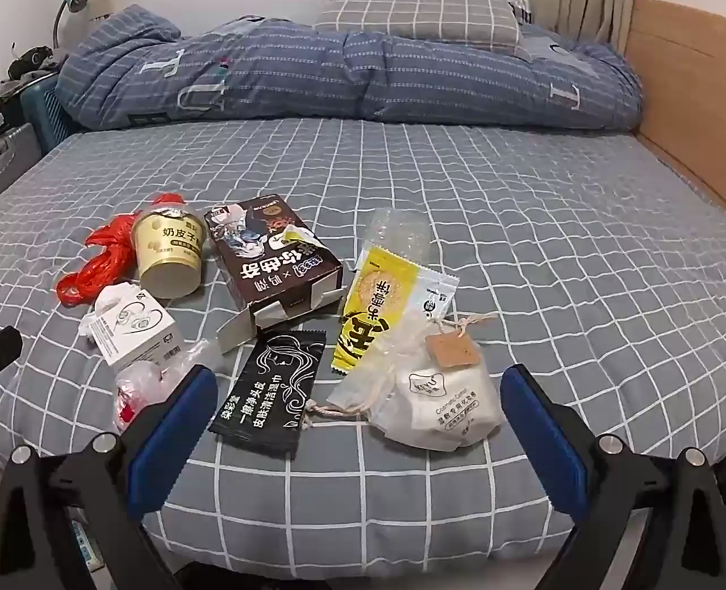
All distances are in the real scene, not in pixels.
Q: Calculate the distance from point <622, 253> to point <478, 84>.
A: 55.4 centimetres.
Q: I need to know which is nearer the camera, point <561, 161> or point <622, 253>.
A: Point <622, 253>.
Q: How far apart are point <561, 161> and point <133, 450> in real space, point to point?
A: 87.3 centimetres.
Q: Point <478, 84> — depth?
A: 70.4 centimetres.
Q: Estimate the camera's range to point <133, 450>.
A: 6.3 centimetres.
